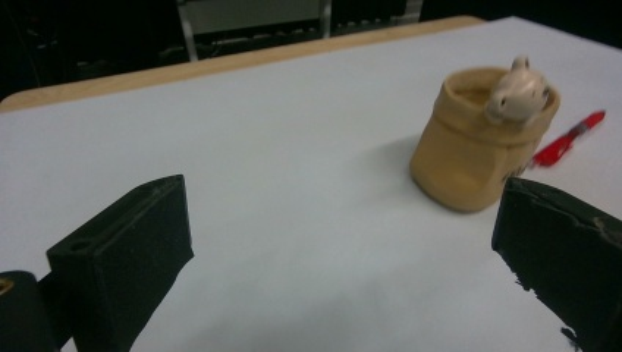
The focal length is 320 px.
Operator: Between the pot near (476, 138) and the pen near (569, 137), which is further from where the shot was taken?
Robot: pen
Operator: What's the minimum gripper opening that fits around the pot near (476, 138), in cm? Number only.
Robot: 7.4
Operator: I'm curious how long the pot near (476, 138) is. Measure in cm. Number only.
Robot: 10.5
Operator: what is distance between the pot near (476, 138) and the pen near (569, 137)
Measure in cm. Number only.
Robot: 16.5
